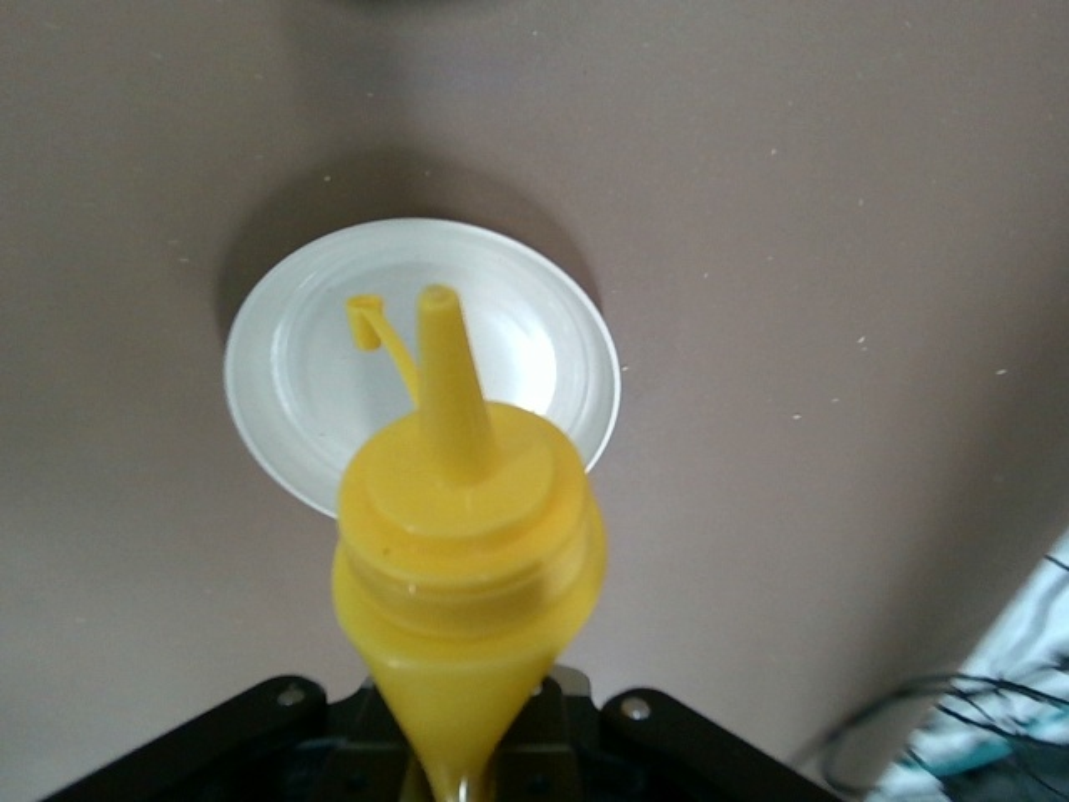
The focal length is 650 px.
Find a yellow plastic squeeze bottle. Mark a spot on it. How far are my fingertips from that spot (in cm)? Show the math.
Where the fingertips would meet: pixel (496, 639), depth ≈ 16.4 cm
Yellow plastic squeeze bottle: pixel (470, 560), depth ≈ 9.4 cm
Forward = object depth − fingertip depth = 9.4 − 16.4 = -7.0 cm
Right of the fingertips ≈ 0.1 cm
Down from the fingertips ≈ -3.7 cm
Total distance = √(forward² + right² + down²) = √((-7.0)² + 0.1² + (-3.7)²) = 7.9 cm
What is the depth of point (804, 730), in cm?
66.4
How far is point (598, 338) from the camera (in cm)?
32.1
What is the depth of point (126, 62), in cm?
24.9
